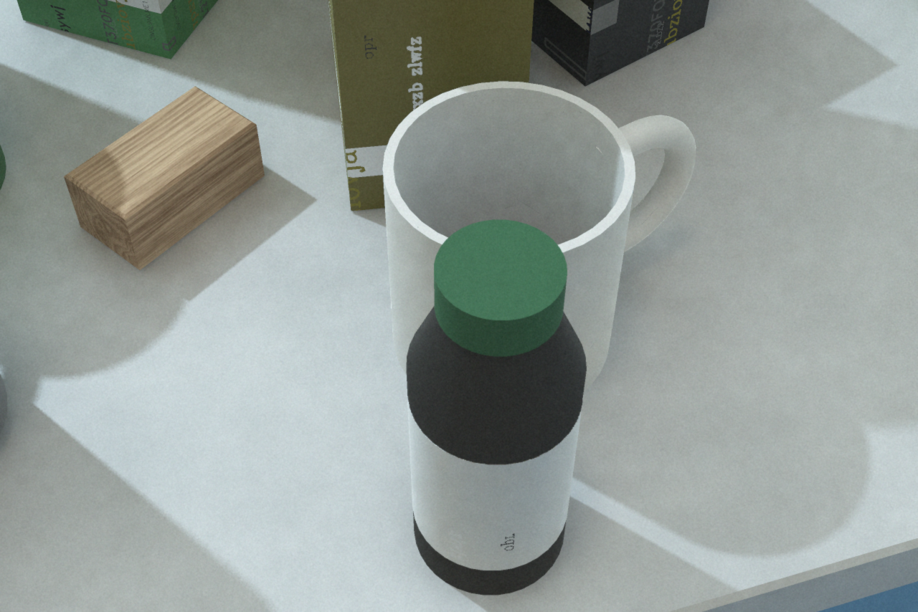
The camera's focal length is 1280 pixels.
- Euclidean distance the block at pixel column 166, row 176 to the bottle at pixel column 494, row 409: 18.3 cm
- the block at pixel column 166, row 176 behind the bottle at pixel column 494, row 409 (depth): 13.3 cm
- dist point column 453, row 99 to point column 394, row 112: 4.5 cm
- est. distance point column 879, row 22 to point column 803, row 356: 18.2 cm
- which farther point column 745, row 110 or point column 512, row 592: point column 745, row 110
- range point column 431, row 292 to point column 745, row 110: 18.8 cm
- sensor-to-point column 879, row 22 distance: 52.6 cm
